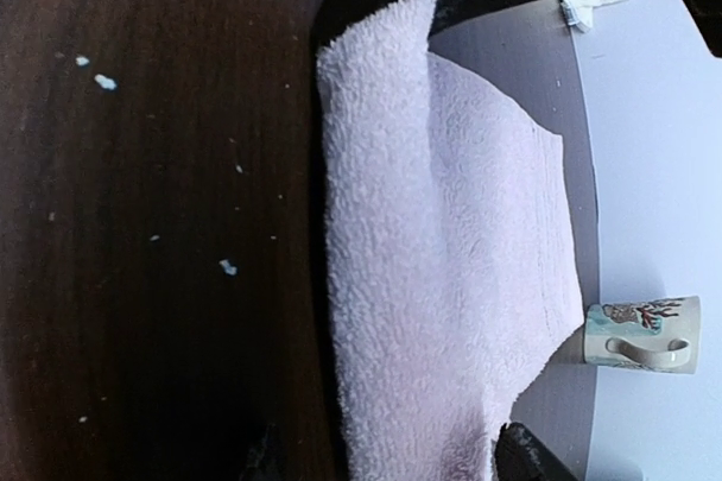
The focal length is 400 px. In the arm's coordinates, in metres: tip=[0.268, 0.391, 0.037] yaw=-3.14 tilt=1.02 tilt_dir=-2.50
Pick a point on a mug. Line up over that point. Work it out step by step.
Mug: at (653, 336)
Going straight down, the gripper lands at: (386, 444)
Error right in the image ≈ 0.388 m
Error up in the image ≈ -0.033 m (as if seen from straight overhead; perspective puts the point's pixel above the landing spot)
Image right, in the arm's axes = (cos(yaw), sin(yaw)) = (cos(-3.14), sin(-3.14)) = (-1.000, -0.002)
Image up, in the arm's axes = (-sin(yaw), cos(yaw)) = (0.002, -1.000)
Move = error right × image right + error up × image up = 0.388 × (-1.000, -0.002) + (-0.033) × (0.002, -1.000) = (-0.388, 0.032) m
Target = tip + move = (0.268, 0.391) + (-0.388, 0.032) = (-0.120, 0.423) m
Length of the move = √((-0.388)² + 0.032²) = 0.389 m
Already lined up (within 0.02 m)? 0.389 ≥ 0.02, so no
